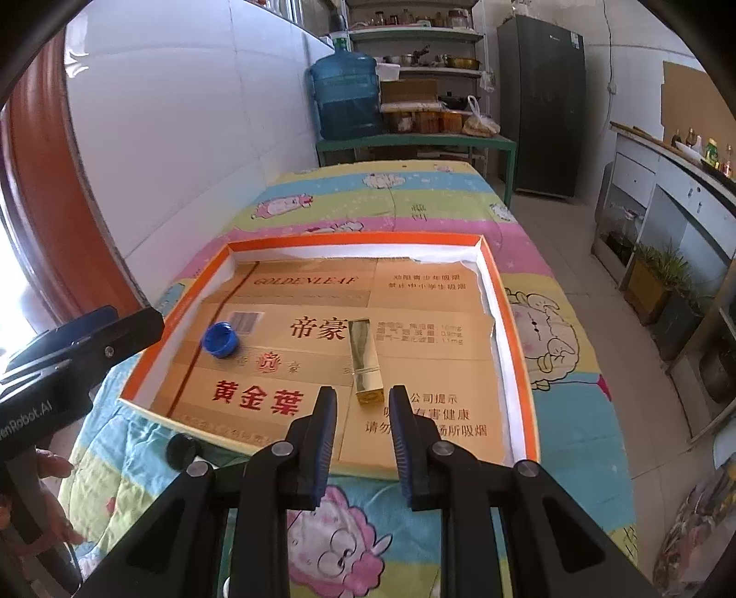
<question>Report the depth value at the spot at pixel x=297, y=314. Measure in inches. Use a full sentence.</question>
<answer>The spot at pixel x=297, y=314 is at a depth of 9.5 inches.</answer>
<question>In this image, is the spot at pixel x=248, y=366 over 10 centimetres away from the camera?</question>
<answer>yes</answer>
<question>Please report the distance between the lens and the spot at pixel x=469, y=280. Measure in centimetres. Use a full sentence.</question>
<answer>The distance between the lens and the spot at pixel x=469, y=280 is 25.5 centimetres.</answer>
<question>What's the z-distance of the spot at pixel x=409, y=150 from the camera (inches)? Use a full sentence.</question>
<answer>The z-distance from the camera to the spot at pixel x=409, y=150 is 61.6 inches.</answer>
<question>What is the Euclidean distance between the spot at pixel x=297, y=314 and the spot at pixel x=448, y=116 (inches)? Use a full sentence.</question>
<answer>From the spot at pixel x=297, y=314 to the spot at pixel x=448, y=116 it is 43.5 inches.</answer>
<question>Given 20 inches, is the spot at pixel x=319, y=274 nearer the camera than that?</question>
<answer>yes</answer>
